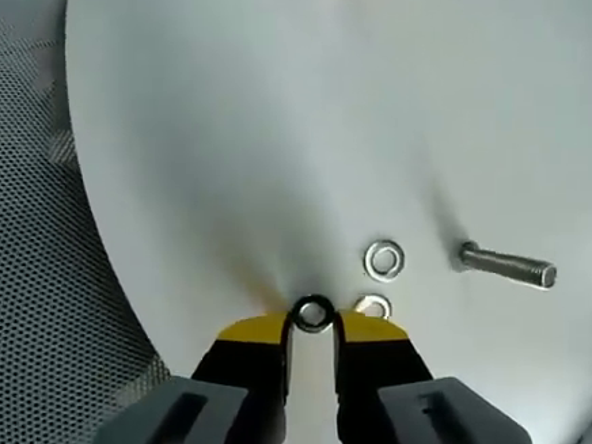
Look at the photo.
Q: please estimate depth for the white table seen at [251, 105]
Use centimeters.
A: Approximately 12.8 centimetres.
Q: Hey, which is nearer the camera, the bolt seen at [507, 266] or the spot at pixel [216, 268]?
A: The bolt seen at [507, 266].
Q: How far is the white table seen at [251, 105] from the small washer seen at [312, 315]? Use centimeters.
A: Approximately 10.3 centimetres.
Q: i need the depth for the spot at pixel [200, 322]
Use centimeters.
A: Approximately 13.2 centimetres.
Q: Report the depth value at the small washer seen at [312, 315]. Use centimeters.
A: Approximately 13.0 centimetres.
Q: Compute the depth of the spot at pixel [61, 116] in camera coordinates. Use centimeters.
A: Approximately 13.7 centimetres.
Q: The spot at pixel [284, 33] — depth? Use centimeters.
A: Approximately 12.6 centimetres.
